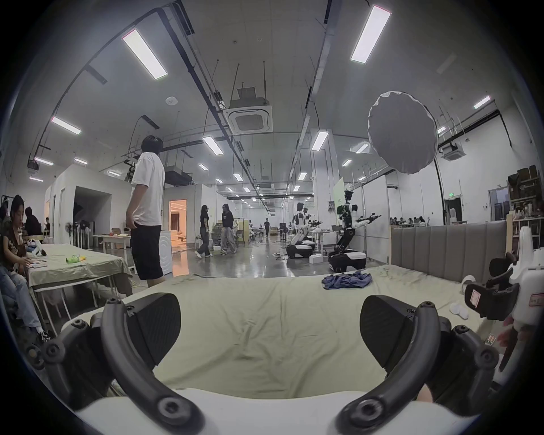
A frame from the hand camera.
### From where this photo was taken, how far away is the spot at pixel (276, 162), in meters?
Close to 8.924 meters.

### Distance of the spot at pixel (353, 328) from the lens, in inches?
It's about 18.5 inches away.

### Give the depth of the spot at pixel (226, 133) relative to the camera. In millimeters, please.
I'd say 4296 millimeters.

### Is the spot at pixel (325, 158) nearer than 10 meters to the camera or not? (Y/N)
Y

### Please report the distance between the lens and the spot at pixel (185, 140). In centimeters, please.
621.1 centimeters or so.

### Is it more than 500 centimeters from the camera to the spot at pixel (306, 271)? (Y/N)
N

